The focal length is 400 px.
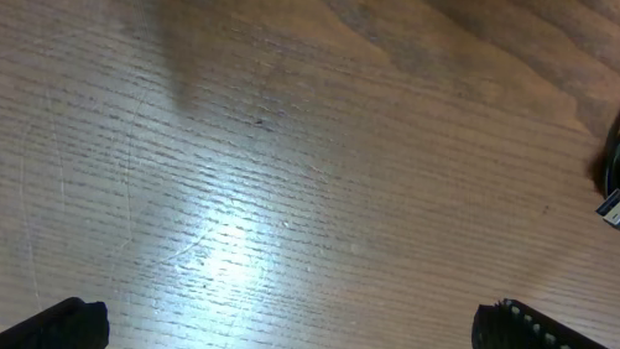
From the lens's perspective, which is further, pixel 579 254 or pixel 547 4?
pixel 579 254

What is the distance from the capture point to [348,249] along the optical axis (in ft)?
0.584

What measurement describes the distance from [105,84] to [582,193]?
0.200 m

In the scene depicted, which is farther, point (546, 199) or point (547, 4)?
point (546, 199)

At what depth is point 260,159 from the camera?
155mm

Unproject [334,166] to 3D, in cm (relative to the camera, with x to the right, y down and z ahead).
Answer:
(1.0, -0.3, 16.0)

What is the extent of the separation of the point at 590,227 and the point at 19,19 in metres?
0.244

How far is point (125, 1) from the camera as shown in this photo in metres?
0.126

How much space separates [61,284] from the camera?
0.167m

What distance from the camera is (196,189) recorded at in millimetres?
157

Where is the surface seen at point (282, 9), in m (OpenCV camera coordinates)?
(-0.009, -0.055, 0.133)

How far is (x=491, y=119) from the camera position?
6.30 inches

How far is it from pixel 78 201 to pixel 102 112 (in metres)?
0.039

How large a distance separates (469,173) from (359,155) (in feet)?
0.158

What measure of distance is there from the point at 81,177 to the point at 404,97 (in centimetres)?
12.5

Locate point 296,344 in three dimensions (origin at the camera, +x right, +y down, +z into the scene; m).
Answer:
(-0.007, 0.085, 0.199)

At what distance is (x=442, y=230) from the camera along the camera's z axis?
7.08 inches

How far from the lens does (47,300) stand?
0.555 ft

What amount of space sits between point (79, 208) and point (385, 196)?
0.123 metres

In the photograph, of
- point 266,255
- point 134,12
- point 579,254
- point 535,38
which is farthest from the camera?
point 579,254

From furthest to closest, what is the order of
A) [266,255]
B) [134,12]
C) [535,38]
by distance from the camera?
[266,255] > [535,38] > [134,12]

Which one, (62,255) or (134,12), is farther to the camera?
(62,255)

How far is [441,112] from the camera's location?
156mm
